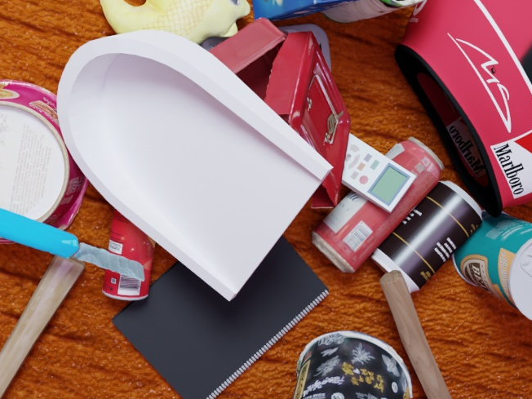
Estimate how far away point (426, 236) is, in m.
0.846
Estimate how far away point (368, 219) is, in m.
0.836
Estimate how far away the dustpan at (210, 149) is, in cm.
71.1
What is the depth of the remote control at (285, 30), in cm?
85.3
